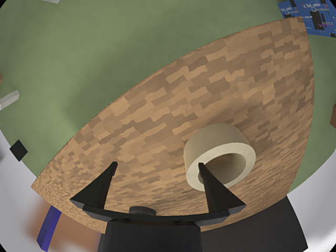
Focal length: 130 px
What's the distance to the point at (157, 14) from the camera position? Give it in millimeters.
Answer: 663
In this picture, how far from the camera is the point at (239, 119)? Give it in millimeters.
Answer: 176
Can you tell how far the point at (82, 36) is from the camera? Give it in millimeters.
Answer: 702
What's the spatial distance between the point at (302, 148) and the point at (62, 139)? Give it in millimeters.
Answer: 2055
closest to cam between the point at (62, 139) and the point at (57, 167)?
Answer: point at (57, 167)
How far off is the point at (265, 156) from whoever took this picture? Give it in millimeters.
Answer: 221
How far into the scene is the point at (302, 148), counting from the camera? Give it in millimeters.
Answer: 216
